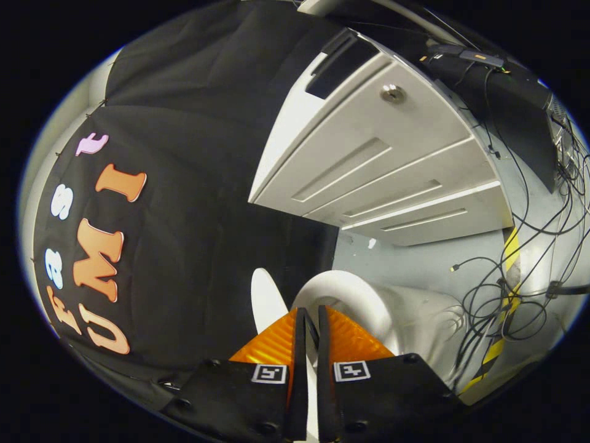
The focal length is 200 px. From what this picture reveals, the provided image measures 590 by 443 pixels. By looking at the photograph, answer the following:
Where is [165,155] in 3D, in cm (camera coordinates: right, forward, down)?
(-64.3, 79.4, -37.3)

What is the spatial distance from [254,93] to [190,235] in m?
0.845

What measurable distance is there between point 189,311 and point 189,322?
7.7 cm

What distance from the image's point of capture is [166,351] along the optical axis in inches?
27.57

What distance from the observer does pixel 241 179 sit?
960mm

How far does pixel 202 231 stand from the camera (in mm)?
868

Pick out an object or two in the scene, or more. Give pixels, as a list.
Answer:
- round lock (393, 93)
- seat ring (345, 291)
- yellow-black tape strip (510, 246)
- white drawer cabinet (392, 160)

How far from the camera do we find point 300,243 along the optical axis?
1.100 metres

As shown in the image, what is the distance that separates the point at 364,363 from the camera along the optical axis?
0.195ft

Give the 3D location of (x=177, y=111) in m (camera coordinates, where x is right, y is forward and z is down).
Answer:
(-0.658, 0.795, -0.694)

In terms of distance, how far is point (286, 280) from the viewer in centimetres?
105.2

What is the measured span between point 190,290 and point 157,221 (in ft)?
1.299

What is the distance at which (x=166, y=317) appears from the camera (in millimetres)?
745

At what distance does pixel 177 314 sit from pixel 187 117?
1.158 m

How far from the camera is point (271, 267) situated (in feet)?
3.339
